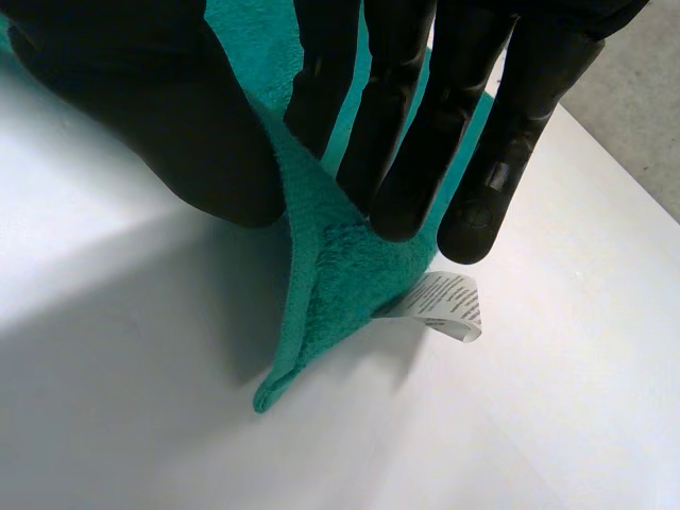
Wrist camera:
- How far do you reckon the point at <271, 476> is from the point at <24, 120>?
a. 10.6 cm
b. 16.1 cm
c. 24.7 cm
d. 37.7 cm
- b
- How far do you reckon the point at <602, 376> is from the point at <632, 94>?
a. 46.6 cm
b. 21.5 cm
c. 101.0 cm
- a
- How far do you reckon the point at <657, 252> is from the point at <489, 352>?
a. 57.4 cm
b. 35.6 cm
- b
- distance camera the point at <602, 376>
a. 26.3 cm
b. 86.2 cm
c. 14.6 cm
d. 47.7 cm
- a
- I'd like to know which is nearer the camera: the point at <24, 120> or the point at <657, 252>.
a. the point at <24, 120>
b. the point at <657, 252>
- a
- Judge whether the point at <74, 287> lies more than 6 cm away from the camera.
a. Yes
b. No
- a
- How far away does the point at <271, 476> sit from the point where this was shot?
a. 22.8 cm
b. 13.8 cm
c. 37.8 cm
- b
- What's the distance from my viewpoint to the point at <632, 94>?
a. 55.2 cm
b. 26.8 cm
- a
